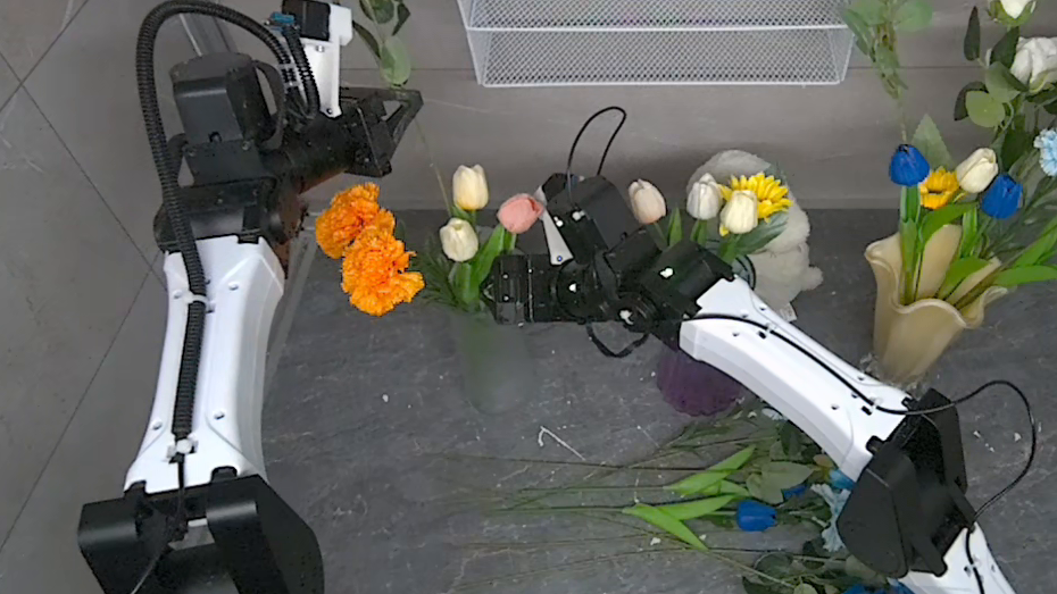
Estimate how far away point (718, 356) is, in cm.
65.6
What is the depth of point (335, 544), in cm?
90.9
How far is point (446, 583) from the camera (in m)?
0.883
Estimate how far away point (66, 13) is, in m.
0.801
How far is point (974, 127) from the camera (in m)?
0.835
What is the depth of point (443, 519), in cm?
92.8
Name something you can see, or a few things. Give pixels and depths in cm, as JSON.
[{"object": "clear glass vase", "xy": [500, 364], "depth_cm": 104.4}, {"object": "yellow sunflower centre vase", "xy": [773, 197], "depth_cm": 85.1}]
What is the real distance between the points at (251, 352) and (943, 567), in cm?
51.2
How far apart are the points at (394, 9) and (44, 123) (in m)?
0.355
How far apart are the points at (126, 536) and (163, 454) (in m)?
0.046
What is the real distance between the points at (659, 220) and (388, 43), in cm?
30.8
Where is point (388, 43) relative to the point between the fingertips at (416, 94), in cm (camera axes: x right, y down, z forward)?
-1.3, -3.6, -4.3
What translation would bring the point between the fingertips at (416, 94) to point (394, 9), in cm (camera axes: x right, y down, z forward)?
-0.5, -6.3, -5.2
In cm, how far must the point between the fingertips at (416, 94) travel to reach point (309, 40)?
12.8
